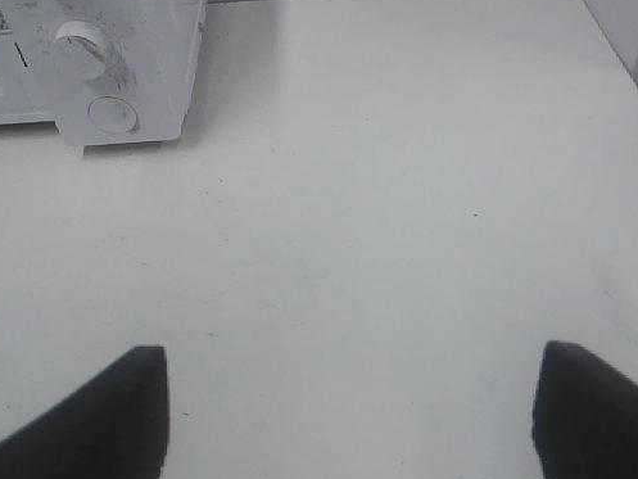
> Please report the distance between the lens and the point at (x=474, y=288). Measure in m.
About 0.44 m
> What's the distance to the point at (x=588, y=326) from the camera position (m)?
About 0.41 m
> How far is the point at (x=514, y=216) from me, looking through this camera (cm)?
About 48 cm
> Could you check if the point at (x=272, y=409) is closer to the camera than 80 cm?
Yes
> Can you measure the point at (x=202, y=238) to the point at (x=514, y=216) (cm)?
About 24 cm
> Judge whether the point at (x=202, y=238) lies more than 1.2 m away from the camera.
No
